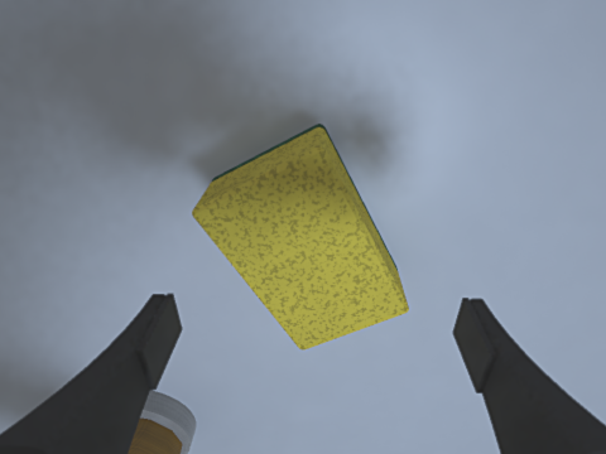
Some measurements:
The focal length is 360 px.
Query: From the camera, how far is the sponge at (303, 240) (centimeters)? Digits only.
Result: 17.6
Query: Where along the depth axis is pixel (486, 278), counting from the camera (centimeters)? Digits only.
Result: 23.3
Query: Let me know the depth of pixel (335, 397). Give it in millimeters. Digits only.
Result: 304
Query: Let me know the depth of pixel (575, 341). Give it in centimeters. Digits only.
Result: 26.0
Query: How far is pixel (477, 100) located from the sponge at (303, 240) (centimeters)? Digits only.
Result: 11.3
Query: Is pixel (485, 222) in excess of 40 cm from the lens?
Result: No
